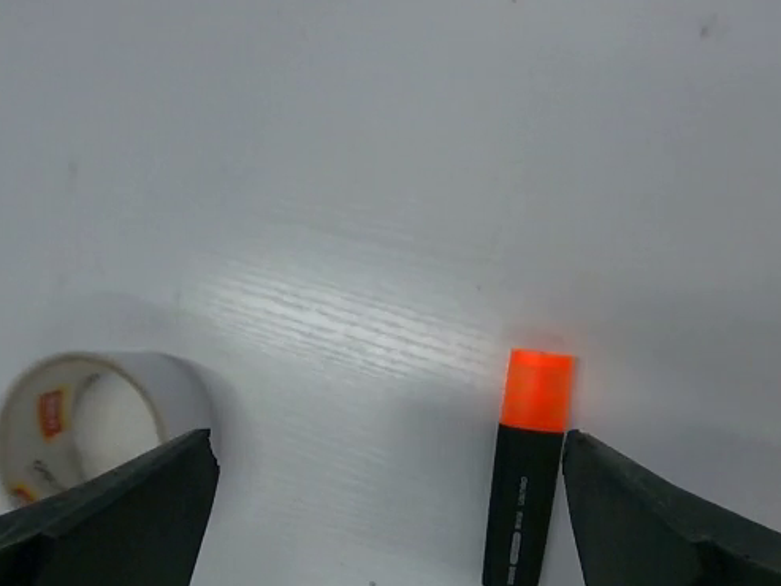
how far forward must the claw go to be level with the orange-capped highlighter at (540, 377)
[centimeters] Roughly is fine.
8 centimeters along the approach axis.
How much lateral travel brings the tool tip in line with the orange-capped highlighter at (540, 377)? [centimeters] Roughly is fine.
6 centimeters to the right, roughly.
